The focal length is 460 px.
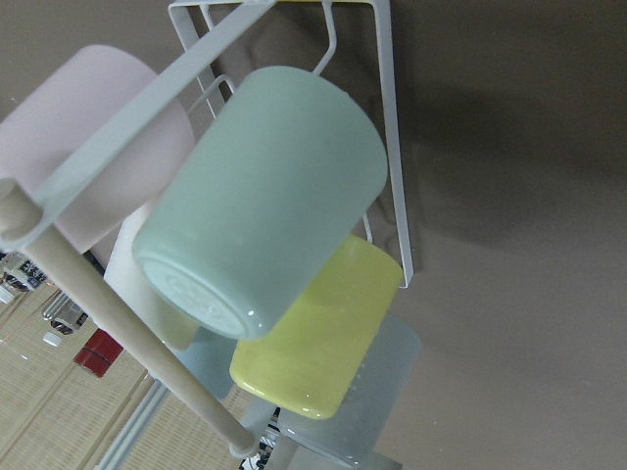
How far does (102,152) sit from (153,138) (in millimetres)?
42

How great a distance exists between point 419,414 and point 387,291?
1.443 ft

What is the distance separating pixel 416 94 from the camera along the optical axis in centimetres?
24.7

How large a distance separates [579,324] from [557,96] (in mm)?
188

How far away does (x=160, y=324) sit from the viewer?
0.26 metres

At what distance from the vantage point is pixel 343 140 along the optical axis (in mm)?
164

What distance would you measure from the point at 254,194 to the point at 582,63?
15.8 centimetres

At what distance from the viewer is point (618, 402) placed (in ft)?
1.24

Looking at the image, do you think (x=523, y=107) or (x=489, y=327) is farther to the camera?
(x=489, y=327)

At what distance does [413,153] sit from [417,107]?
3.3 cm

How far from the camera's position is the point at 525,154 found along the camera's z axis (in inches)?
9.61

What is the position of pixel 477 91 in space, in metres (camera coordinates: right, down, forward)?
(0.083, -0.074, 0.230)

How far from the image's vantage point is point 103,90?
0.20 m

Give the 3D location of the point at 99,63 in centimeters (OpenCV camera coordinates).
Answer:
(-9.8, -7.9, 20.7)

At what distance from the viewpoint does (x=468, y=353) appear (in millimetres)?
429

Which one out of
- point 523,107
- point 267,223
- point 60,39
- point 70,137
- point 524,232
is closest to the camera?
point 267,223

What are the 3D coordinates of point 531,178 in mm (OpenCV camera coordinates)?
(121, -33, 254)

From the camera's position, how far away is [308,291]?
210mm

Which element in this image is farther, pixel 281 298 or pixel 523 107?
pixel 523 107

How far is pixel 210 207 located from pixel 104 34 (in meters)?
0.25

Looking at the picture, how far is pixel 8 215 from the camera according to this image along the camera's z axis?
14.0cm

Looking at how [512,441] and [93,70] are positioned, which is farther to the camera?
[512,441]

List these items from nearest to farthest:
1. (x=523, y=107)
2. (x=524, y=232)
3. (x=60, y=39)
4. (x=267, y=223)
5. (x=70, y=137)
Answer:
(x=267, y=223), (x=70, y=137), (x=523, y=107), (x=524, y=232), (x=60, y=39)
